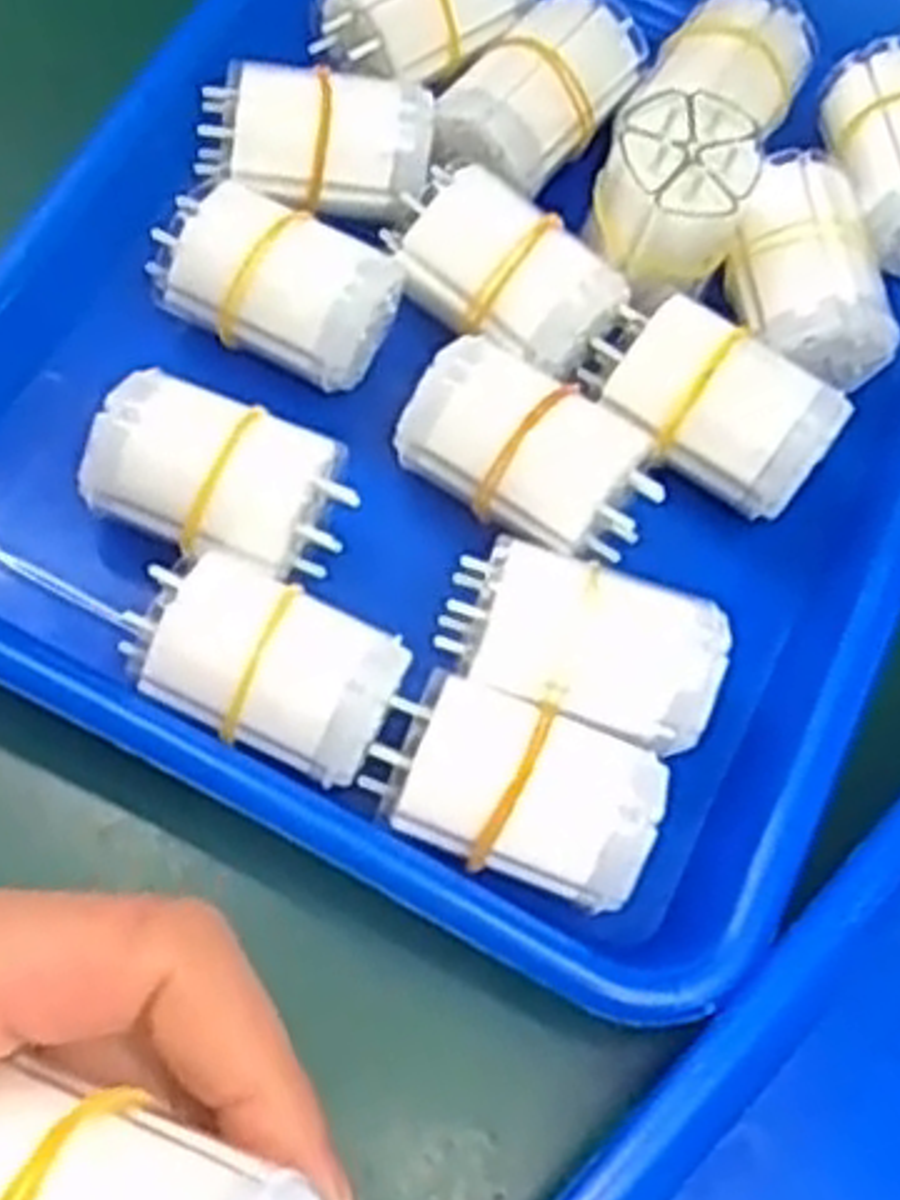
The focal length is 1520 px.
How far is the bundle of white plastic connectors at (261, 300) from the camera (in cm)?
40.8
